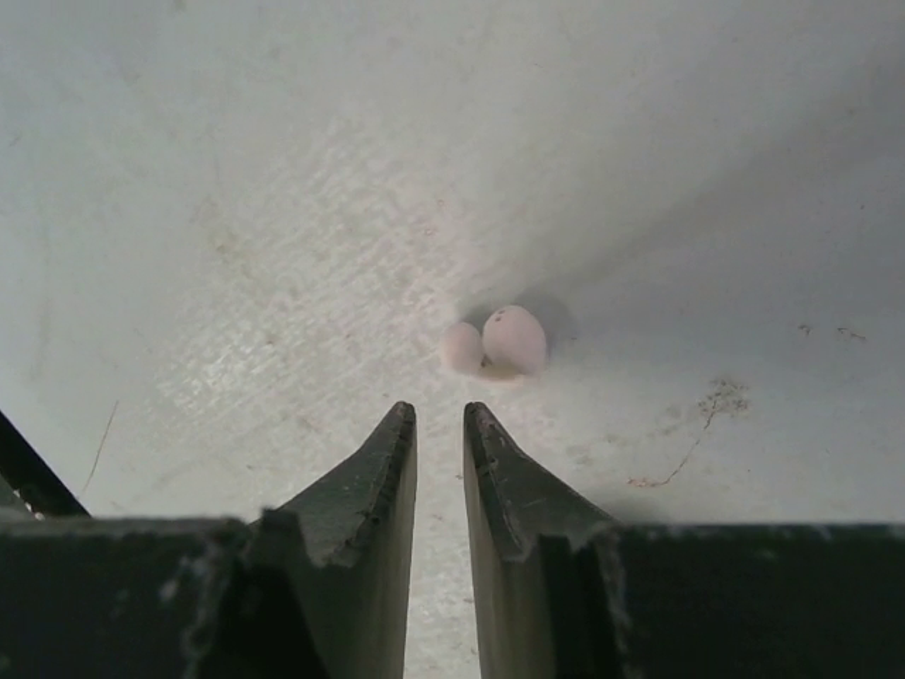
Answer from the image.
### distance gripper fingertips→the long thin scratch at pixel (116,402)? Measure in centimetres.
15.0cm

